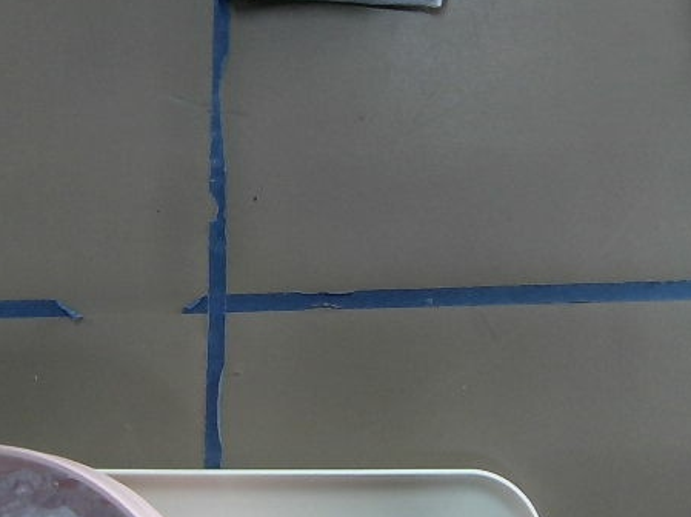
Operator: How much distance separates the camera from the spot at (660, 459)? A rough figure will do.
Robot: 35 cm
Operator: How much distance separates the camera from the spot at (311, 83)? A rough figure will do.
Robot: 40 cm
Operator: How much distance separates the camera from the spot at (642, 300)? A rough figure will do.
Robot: 37 cm
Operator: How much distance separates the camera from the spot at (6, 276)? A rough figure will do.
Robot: 40 cm
